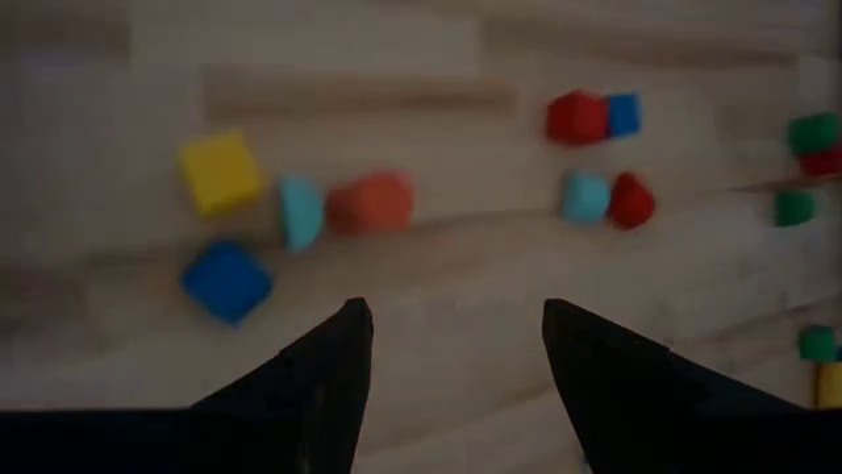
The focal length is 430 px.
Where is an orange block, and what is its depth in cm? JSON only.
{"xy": [370, 206], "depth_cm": 19.7}
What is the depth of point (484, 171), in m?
0.295
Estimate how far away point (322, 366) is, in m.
0.067
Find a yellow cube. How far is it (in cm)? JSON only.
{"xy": [217, 159], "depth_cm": 19.6}
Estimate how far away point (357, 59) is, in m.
0.253
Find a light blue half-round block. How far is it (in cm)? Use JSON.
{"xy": [586, 199], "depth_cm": 31.5}
